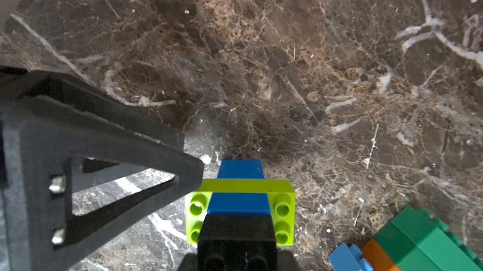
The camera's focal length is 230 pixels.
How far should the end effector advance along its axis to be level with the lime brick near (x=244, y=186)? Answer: 4.7 centimeters
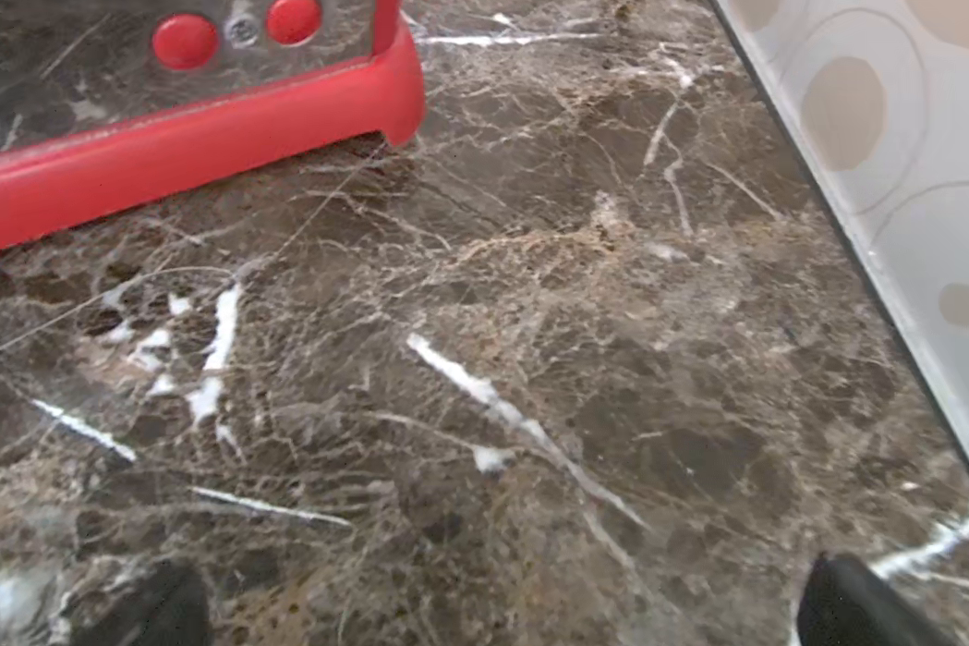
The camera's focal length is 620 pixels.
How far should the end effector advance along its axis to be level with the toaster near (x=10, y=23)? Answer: 7.2 centimeters
